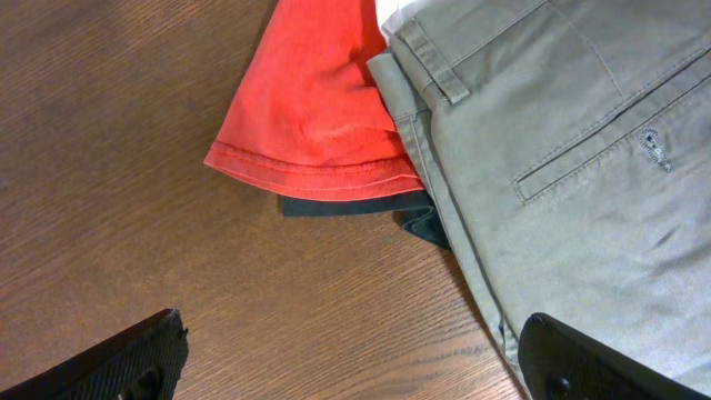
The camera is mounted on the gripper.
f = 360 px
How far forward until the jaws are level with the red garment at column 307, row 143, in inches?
Looks like 5.5 inches.
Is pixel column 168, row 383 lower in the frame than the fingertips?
Yes.
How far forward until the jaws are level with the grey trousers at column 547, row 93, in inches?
Looks like 4.7 inches.
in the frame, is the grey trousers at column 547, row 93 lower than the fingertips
No.
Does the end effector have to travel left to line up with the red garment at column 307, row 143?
Yes.
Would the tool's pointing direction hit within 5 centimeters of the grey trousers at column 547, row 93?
No.
